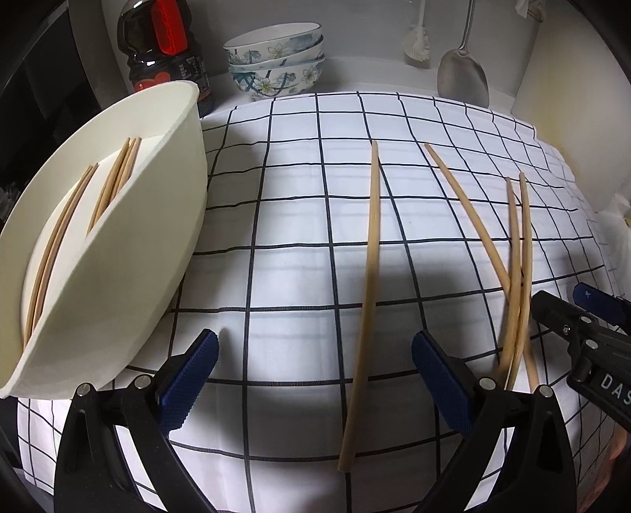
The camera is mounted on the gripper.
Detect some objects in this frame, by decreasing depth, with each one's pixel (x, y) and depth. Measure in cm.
1. floral ceramic bowl: [285, 80], 20.5 cm
2. floral ceramic bowl: [291, 58], 18.3 cm
3. wooden chopstick: [126, 173], 15.7 cm
4. checkered tablecloth: [275, 268], 13.7 cm
5. wooden chopstick: [503, 276], 12.8 cm
6. wooden chopstick: [514, 299], 11.9 cm
7. wooden chopstick: [348, 451], 8.8 cm

